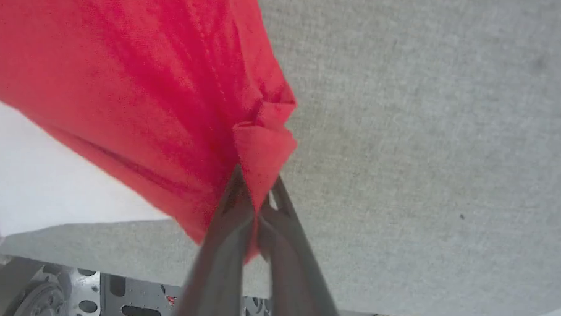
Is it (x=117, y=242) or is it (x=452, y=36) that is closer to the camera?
(x=452, y=36)

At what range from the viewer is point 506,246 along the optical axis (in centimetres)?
16.5

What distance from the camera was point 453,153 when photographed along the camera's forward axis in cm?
13.8

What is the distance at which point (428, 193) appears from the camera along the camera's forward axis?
14.6 centimetres

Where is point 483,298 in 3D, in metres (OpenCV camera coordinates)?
(0.111, 0.077, 0.183)

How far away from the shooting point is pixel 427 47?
4.57 inches

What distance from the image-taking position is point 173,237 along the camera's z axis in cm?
15.1

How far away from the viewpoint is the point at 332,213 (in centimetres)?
14.5

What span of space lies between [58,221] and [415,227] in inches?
6.70

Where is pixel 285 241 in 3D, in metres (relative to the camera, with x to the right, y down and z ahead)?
(0.001, 0.019, 0.073)

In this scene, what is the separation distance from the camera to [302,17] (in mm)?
105

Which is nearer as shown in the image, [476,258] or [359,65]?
[359,65]

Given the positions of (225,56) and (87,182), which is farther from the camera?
(87,182)

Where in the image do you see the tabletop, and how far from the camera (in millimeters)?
(435,73), 121 millimeters

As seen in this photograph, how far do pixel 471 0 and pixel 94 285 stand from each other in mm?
464

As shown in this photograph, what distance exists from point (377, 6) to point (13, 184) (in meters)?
0.163

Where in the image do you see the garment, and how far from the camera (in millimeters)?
[94, 12], 88 millimeters

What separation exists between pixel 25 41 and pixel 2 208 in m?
0.086

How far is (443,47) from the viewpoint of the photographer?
0.383ft
